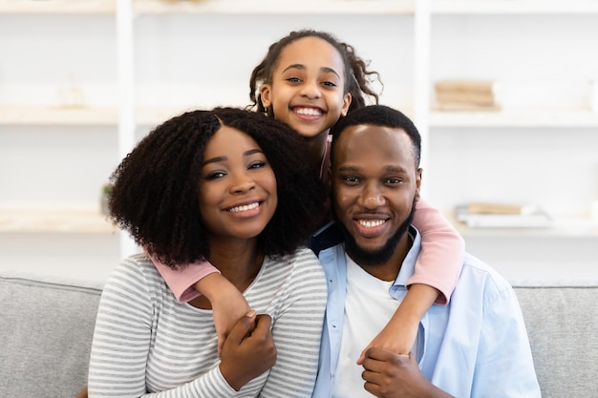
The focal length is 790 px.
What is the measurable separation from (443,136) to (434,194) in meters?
0.26

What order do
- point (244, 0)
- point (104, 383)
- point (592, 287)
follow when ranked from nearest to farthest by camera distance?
point (104, 383) → point (592, 287) → point (244, 0)

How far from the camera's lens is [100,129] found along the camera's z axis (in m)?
3.54

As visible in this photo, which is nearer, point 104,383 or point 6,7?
point 104,383

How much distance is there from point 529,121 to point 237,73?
1.26 meters

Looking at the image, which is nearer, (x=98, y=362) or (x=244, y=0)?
(x=98, y=362)

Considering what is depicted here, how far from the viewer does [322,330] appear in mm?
1577

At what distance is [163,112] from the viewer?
3309 millimetres

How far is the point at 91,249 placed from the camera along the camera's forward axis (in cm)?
364

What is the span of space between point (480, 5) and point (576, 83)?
638mm

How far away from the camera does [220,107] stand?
5.08 feet

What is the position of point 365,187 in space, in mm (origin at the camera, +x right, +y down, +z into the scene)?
(129, -22, 1544)

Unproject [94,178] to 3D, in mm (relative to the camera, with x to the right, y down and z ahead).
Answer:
(-925, -91, 3574)

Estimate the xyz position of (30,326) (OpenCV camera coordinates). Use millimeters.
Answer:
(-585, 278, 1721)

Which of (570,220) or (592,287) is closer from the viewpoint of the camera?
(592,287)

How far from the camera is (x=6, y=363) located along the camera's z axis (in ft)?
5.57

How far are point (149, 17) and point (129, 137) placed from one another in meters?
0.59

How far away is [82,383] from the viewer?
66.4 inches

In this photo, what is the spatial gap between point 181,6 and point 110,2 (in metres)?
0.30

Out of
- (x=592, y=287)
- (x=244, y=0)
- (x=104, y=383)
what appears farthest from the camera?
(x=244, y=0)

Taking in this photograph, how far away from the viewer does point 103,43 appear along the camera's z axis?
137 inches

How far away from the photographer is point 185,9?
3.10 meters

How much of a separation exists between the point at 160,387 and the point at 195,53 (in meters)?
2.23
